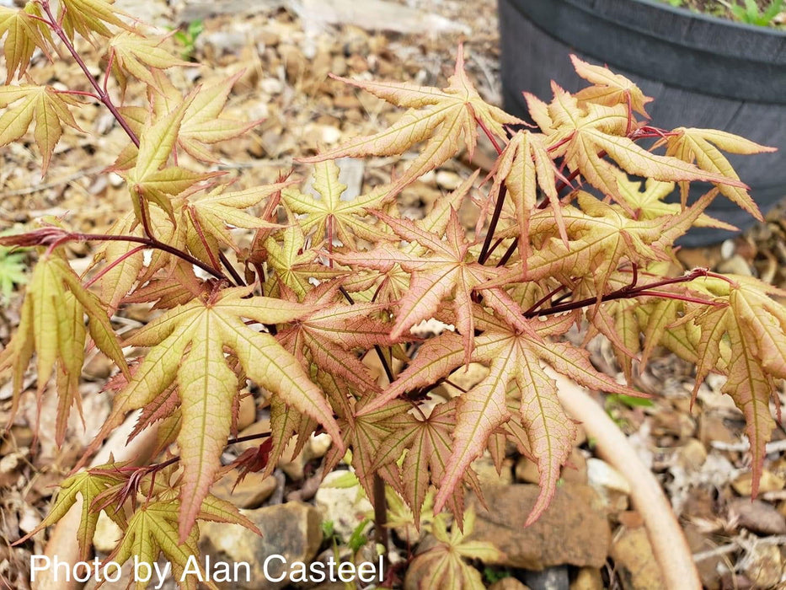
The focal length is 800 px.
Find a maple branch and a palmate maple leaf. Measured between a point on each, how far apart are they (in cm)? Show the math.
Maple branch: at (630, 293), depth ≈ 21.9 cm
Palmate maple leaf: at (489, 395), depth ≈ 20.3 cm
Gap in the image plane ≈ 4.8 cm
Depth gap = 21.9 - 20.3 = 1.6 cm
Straight-line distance = √(gap in the image plane² + depth gap²) = √(4.8² + 1.6²) = 5.1 cm
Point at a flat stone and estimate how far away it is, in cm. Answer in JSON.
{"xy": [546, 534], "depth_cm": 33.1}
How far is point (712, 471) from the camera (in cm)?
40.4
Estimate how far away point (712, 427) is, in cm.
42.2
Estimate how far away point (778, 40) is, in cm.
37.9
